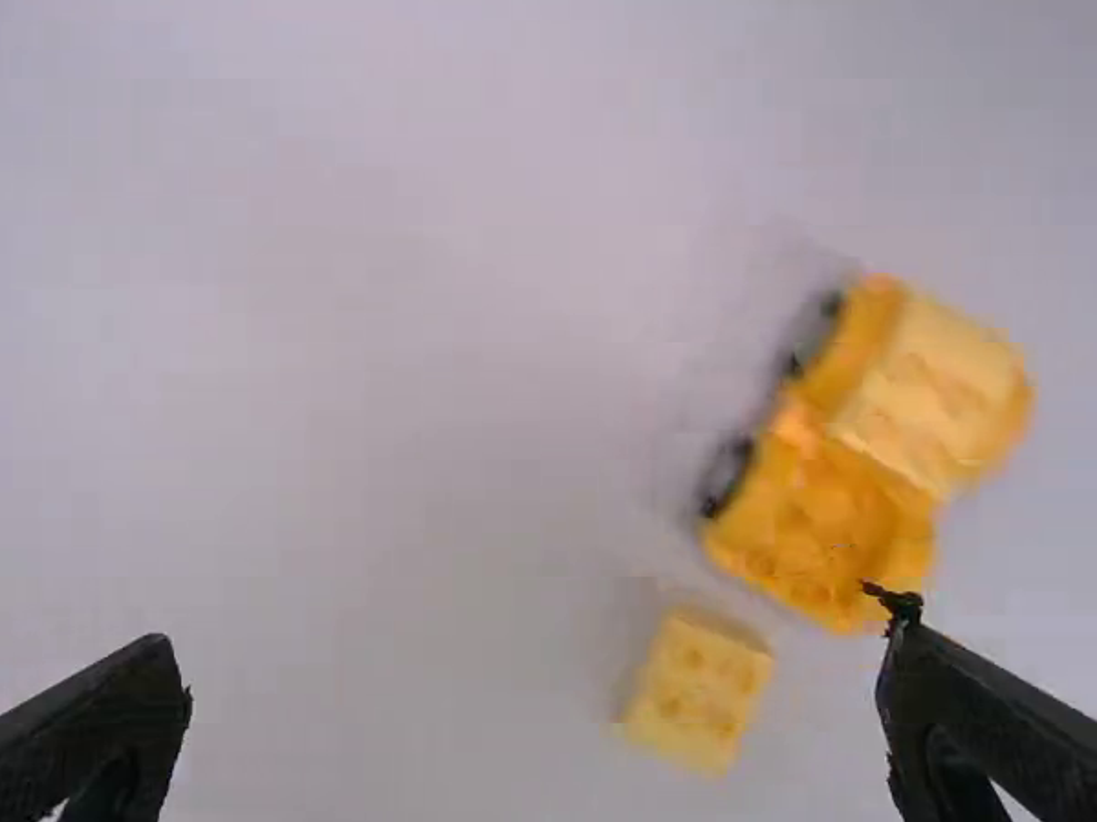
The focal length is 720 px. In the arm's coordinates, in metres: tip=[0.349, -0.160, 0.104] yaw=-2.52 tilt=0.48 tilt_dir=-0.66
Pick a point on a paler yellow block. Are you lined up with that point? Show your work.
Paler yellow block: at (933, 396)
Spot straight below the gripper: (591, 516)
Error right in the picture ≈ 0.088 m
Error up in the picture ≈ 0.037 m
Picture right, in the arm's axes = (cos(yaw), sin(yaw)) = (cos(-2.52), sin(-2.52)) = (-0.813, -0.582)
Picture up, in the arm's axes = (-sin(yaw), cos(yaw)) = (0.582, -0.813)
Move = error right × picture right + error up × picture up = 0.088 × (-0.813, -0.582) + 0.037 × (0.582, -0.813) = (-0.050, -0.081) m
Target = tip + move = (0.349, -0.160) + (-0.050, -0.081) = (0.299, -0.241) m
Distance to move = √((-0.050)² + (-0.081)²) = 0.095 m
Lined up (within 0.02 m)? 0.095 ≥ 0.02, so no
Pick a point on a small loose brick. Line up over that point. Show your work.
Small loose brick: at (700, 692)
Spot straight below the gripper: (591, 516)
Error right in the picture ≈ 0.032 m
Error up in the picture ≈ -0.049 m
Picture right, in the arm's axes = (cos(yaw), sin(yaw)) = (cos(-2.52), sin(-2.52)) = (-0.813, -0.582)
Picture up, in the arm's axes = (-sin(yaw), cos(yaw)) = (0.582, -0.813)
Move = error right × picture right + error up × picture up = 0.032 × (-0.813, -0.582) + (-0.049) × (0.582, -0.813) = (-0.055, 0.021) m
Target = tip + move = (0.349, -0.160) + (-0.055, 0.021) = (0.294, -0.139) m
Distance to move = √((-0.055)² + 0.021²) = 0.059 m
Lined up to begin with (within 0.02 m)? 0.059 ≥ 0.02, so no
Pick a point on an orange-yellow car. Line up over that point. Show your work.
Orange-yellow car: at (823, 519)
Spot straight below the gripper: (591, 516)
Error right in the picture ≈ 0.065 m
Error up in the picture ≈ 0.004 m
Picture right, in the arm's axes = (cos(yaw), sin(yaw)) = (cos(-2.52), sin(-2.52)) = (-0.813, -0.582)
Picture up, in the arm's axes = (-sin(yaw), cos(yaw)) = (0.582, -0.813)
Move = error right × picture right + error up × picture up = 0.065 × (-0.813, -0.582) + 0.004 × (0.582, -0.813) = (-0.051, -0.041) m
Target = tip + move = (0.349, -0.160) + (-0.051, -0.041) = (0.298, -0.201) m
Distance to move = √((-0.051)² + (-0.041)²) = 0.065 m
Lined up to begin with (within 0.02 m)? 0.065 ≥ 0.02, so no
